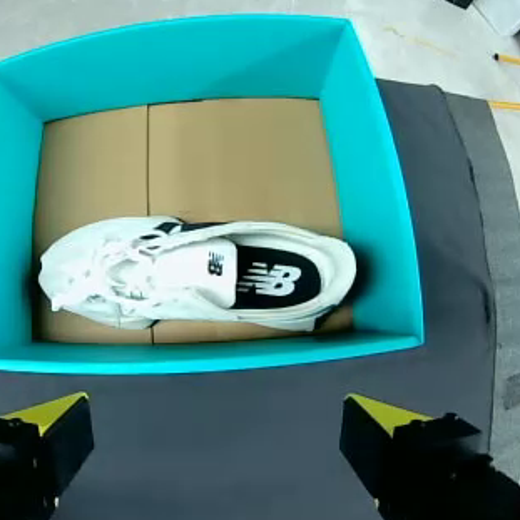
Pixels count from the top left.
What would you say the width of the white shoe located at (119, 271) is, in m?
0.073 metres

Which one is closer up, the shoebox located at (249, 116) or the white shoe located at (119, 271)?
The white shoe

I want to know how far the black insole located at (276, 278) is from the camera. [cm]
31.3 centimetres

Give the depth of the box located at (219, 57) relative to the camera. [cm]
31.1 centimetres

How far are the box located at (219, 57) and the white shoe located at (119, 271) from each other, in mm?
235 millimetres

